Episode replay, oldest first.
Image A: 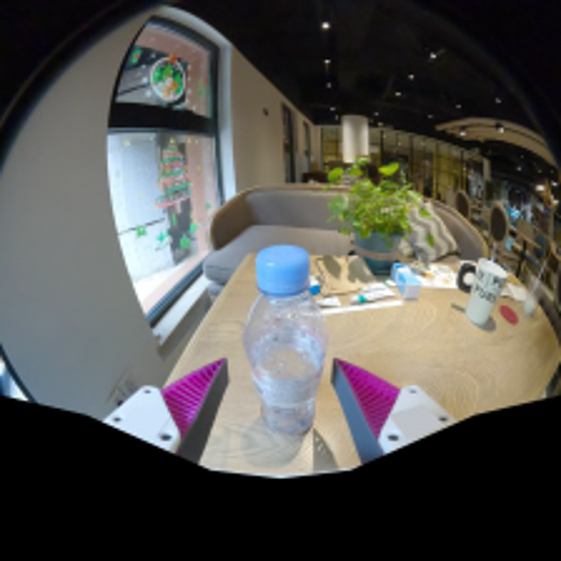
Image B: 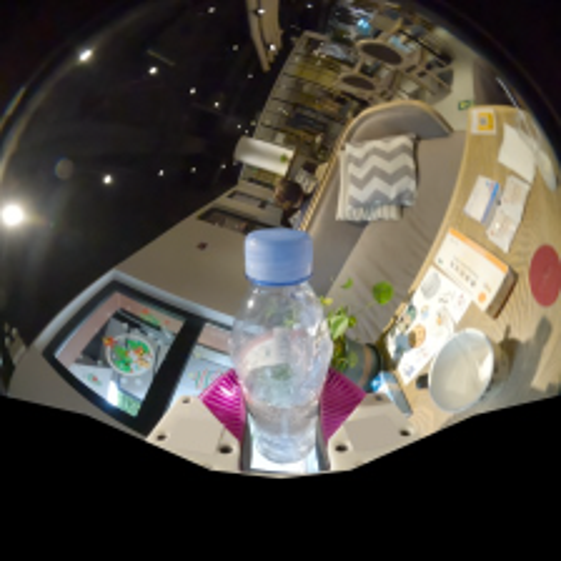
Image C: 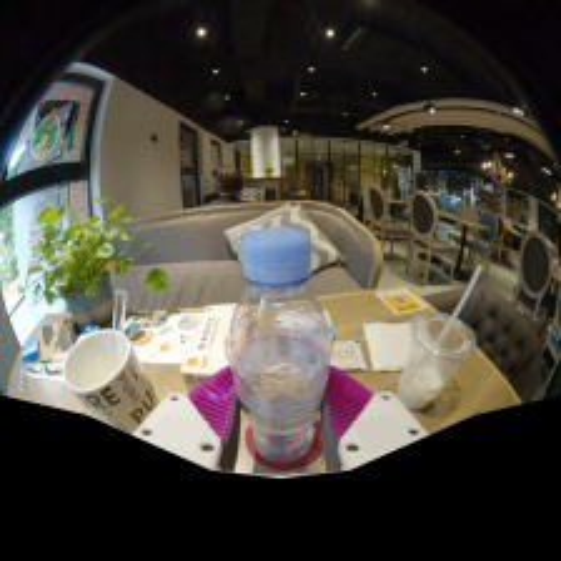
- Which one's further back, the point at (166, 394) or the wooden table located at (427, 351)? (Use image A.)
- That's the wooden table located at (427, 351).
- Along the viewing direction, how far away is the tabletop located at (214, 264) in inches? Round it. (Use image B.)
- Around 97 inches.
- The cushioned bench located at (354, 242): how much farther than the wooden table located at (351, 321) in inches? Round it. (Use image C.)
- 26 inches.
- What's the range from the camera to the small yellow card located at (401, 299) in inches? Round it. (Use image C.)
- Roughly 18 inches.
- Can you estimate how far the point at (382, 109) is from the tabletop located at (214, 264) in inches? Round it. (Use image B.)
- Roughly 89 inches in a straight line.
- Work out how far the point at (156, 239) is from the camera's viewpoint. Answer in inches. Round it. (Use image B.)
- It's 97 inches away.
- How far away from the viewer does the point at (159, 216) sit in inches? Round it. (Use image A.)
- Depth: 40 inches.
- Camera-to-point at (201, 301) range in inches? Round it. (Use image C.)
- Somewhere near 36 inches.
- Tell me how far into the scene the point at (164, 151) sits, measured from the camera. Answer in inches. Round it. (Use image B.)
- Roughly 89 inches.
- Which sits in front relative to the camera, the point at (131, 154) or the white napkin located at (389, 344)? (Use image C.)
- Closer: the white napkin located at (389, 344)
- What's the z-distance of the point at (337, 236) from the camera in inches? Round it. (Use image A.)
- 54 inches or so.
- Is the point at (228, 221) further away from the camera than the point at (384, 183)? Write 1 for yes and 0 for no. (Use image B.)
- 1
